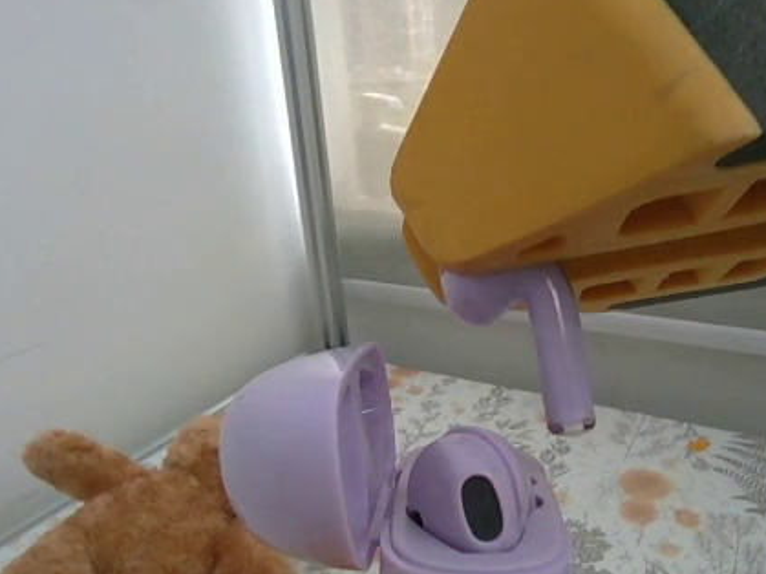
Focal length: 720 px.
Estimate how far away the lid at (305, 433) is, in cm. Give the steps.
True size ~ 2.2 cm
Endpoints: (297, 359), (320, 563)
Size in pixels = sqrt((320 - 297)**2 + (563 - 359)**2) = 205 px
Distance = focal length * true size / size in pixels = 720 * 2.2 / 205 = 7.7 cm
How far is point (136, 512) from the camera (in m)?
0.486
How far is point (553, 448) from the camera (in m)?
0.688
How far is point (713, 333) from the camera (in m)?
0.785
